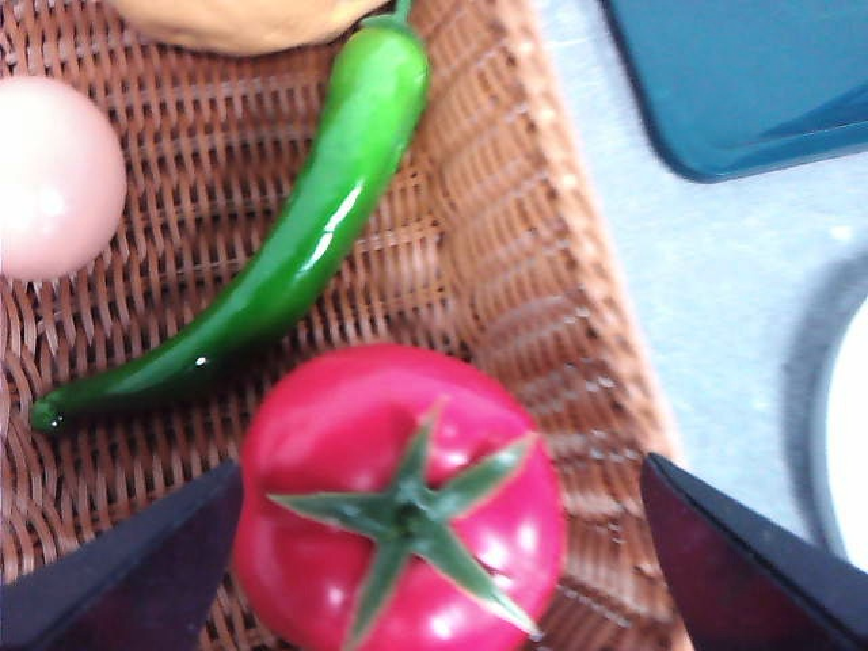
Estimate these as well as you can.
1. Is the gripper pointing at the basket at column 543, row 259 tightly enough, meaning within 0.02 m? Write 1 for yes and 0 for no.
0
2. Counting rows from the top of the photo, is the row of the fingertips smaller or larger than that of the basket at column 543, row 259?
The row number is larger for the fingertips.
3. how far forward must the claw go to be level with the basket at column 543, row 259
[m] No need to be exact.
0.07 m.
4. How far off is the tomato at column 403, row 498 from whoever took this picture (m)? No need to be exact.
Estimated at 0.13 m.
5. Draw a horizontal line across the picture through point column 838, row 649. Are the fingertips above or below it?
The fingertips appear above point column 838, row 649 in the picture.
